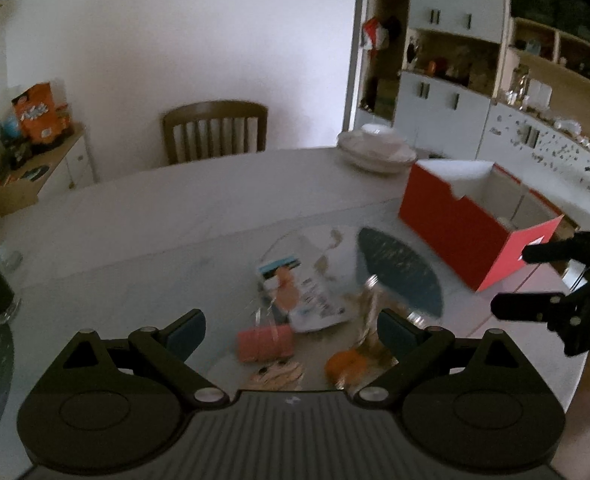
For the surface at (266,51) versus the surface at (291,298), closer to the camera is the surface at (291,298).
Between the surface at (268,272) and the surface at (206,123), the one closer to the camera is the surface at (268,272).
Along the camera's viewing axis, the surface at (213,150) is 119.5 centimetres out.
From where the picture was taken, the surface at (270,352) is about 25.5 centimetres away.
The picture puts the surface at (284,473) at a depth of 3.6 centimetres.
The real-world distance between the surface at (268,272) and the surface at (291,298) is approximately 4.2 centimetres.
